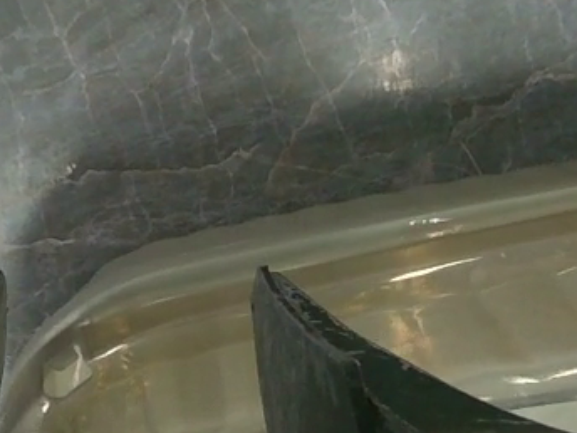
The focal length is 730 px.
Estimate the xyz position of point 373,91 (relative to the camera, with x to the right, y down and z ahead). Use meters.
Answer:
(0.027, -0.042, 0.250)

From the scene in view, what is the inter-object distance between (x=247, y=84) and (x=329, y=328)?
0.455 ft

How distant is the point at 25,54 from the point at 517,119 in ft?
0.550

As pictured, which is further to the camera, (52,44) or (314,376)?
(52,44)

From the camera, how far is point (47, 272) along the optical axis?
9.58 inches

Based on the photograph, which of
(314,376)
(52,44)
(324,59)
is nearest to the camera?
(314,376)

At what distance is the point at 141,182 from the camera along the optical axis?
9.48 inches

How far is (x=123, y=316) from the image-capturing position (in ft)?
0.621

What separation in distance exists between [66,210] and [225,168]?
0.056 metres

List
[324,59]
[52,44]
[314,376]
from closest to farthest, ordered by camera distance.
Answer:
[314,376] < [52,44] < [324,59]

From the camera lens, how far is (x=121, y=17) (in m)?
0.220

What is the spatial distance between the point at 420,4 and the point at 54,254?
0.480ft

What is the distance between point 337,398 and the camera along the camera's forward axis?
0.303 feet

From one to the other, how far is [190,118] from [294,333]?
5.37 inches

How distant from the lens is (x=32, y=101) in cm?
22.1

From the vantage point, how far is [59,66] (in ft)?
0.721

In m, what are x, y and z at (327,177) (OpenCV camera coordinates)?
(0.012, -0.014, 0.258)

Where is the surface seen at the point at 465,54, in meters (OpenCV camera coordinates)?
(0.056, -0.054, 0.254)

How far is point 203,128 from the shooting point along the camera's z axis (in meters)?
0.240

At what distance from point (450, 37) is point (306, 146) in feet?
0.191

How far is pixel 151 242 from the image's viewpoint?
24.9 cm

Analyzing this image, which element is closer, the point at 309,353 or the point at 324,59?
the point at 309,353
